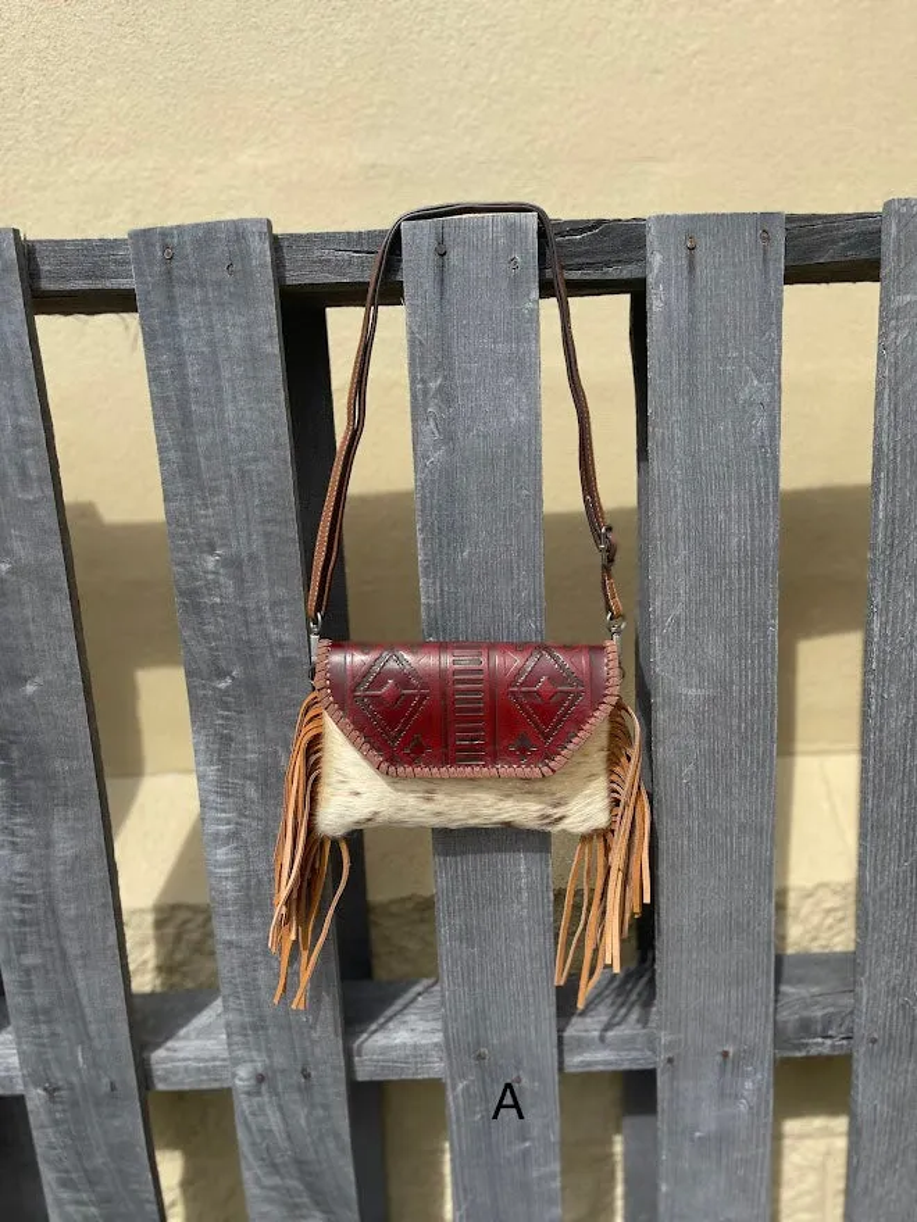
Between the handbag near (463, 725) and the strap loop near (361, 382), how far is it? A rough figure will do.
approximately 0.27 meters
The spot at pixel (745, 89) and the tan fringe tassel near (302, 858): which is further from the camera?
the spot at pixel (745, 89)
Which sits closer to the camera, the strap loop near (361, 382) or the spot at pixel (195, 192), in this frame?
the strap loop near (361, 382)
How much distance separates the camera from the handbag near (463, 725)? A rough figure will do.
approximately 0.81 meters
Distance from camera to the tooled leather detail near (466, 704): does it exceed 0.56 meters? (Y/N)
Y
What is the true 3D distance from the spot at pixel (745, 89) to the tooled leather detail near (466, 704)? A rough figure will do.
approximately 0.71 meters
